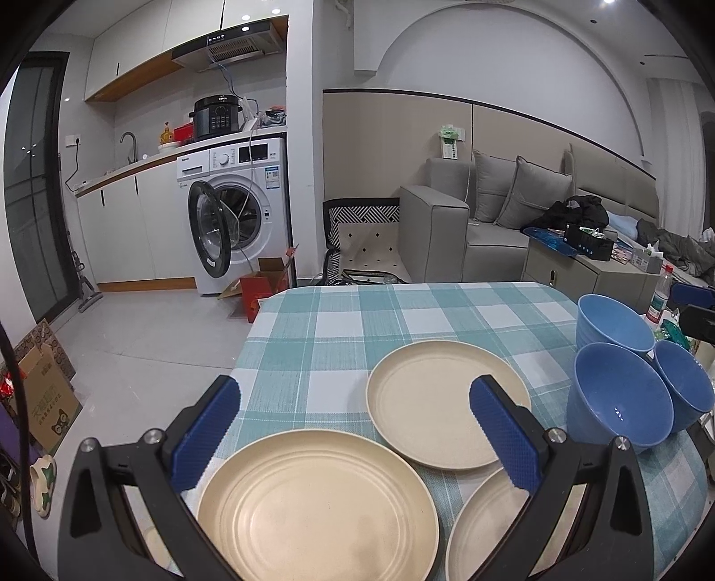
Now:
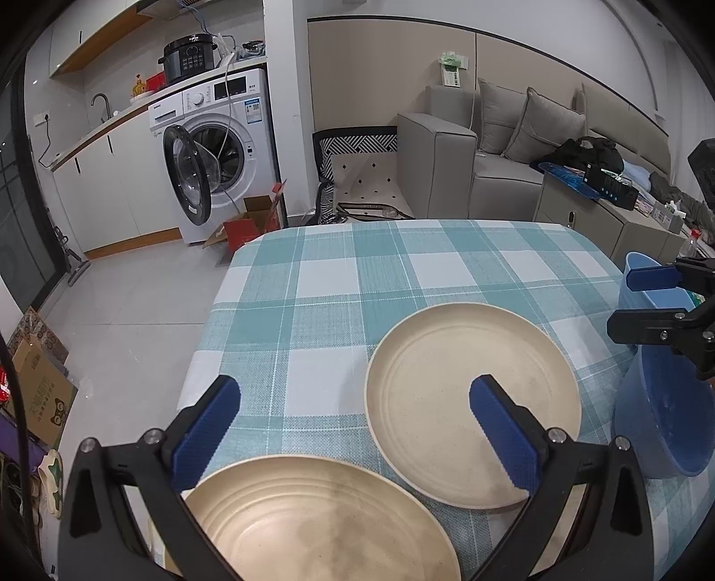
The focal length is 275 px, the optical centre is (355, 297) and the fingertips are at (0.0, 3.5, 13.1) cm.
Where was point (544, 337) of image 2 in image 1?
[506, 366]
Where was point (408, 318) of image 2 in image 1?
[398, 350]
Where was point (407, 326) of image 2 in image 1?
[398, 355]
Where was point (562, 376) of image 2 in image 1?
[518, 393]
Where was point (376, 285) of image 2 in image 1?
[375, 331]
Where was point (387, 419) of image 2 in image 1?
[382, 414]
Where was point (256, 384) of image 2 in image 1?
[284, 392]
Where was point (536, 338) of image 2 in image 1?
[499, 366]
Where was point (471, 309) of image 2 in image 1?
[448, 346]
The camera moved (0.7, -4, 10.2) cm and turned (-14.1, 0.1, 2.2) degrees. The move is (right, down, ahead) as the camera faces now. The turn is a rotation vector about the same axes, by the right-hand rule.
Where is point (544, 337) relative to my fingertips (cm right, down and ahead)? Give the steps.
In image 1: (506, 366)
Lens distortion: significant, but it mostly cancels in the depth
Corrected for the turn = (506, 366) rotated by (14.1, -0.1, -2.2) degrees = (502, 291)
Disparity in y = 291 − 337 = -46 px
Pixels from centre = 291 − 297 = -6 px
Depth = (focal length × move down − pixels from centre × move ahead) / disparity = (275 × (-4) − (-6) × 10.2) / (-46) = (-1100 − (-61.2)) / (-46) = -1038.8 / (-46) = 22.6 cm
Right of the camera ≈ 19.1 cm
Down from the camera ≈ 4.1 cm
From the fingertips = (right, down, depth) − fingertips = (19.1, 4.1, 22.6) − (0.0, 3.5, 13.1) = (19.1, 0.6, 9.5) cm
Between the fingers? no
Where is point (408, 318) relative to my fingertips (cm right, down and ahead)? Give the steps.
In image 1: (398, 350)
Lens distortion: small
Corrected for the turn = (398, 350) rotated by (14.1, -0.1, -2.2) degrees = (398, 280)
Disparity in y = 280 − 318 = -38 px
Pixels from centre = 280 − 297 = -17 px
Depth = (focal length × move down − pixels from centre × move ahead) / disparity = (275 × (-4) − (-17) × 10.2) / (-38) = (-1100 − (-173.4)) / (-38) = -926.6 / (-38) = 24.4 cm
Right of the camera ≈ 4.8 cm
Down from the camera ≈ 2.0 cm
From the fingertips = (right, down, depth) − fingertips = (4.8, 2.0, 24.4) − (0.0, 3.5, 13.1) = (4.8, -1.5, 11.3) cm
Between the fingers? no
